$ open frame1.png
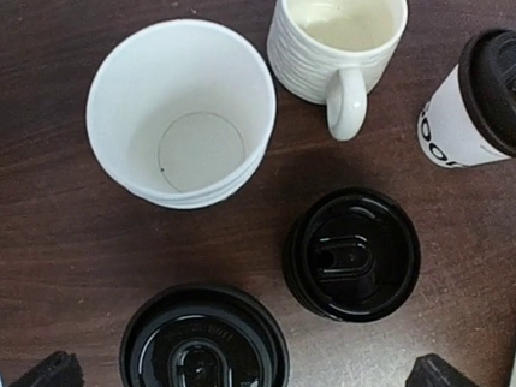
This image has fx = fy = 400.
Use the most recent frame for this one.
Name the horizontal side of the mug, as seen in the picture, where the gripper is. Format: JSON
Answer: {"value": "left"}
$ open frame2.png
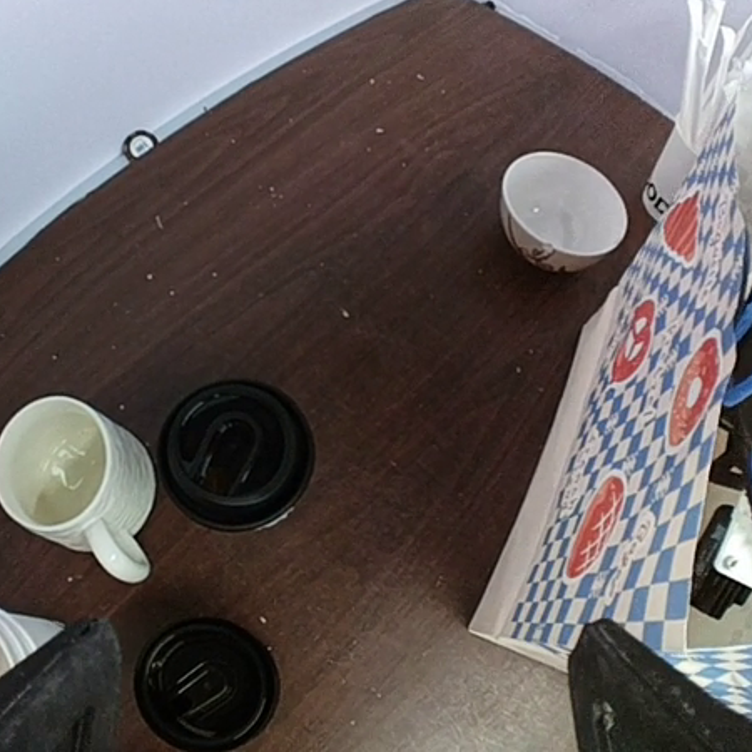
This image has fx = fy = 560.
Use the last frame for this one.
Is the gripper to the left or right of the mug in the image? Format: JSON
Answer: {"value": "right"}
